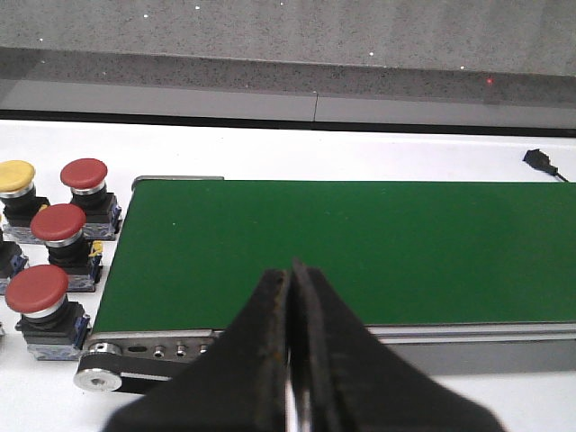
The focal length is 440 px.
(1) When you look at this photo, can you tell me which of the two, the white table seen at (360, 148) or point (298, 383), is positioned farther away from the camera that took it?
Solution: the white table seen at (360, 148)
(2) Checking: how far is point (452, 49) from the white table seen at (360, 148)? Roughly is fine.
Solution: 177 mm
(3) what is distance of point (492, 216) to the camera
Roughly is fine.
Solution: 383 mm
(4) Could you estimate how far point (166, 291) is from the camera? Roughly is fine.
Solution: 307 mm
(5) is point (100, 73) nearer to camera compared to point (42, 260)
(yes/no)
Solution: no
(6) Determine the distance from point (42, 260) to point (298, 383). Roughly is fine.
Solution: 375 mm
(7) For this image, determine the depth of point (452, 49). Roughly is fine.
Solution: 577 mm
